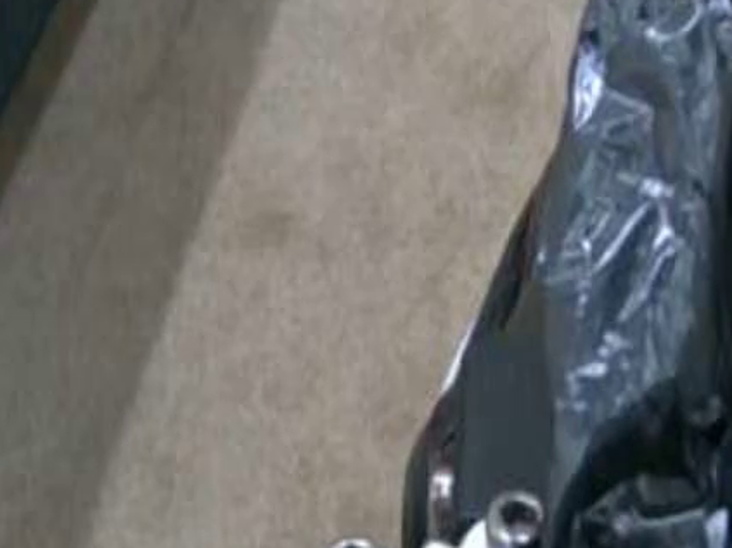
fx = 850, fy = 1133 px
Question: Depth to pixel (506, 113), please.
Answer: 685mm

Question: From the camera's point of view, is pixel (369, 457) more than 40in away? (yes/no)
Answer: no

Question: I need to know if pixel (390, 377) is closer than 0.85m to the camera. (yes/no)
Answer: yes

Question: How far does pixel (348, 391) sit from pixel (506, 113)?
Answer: 225mm

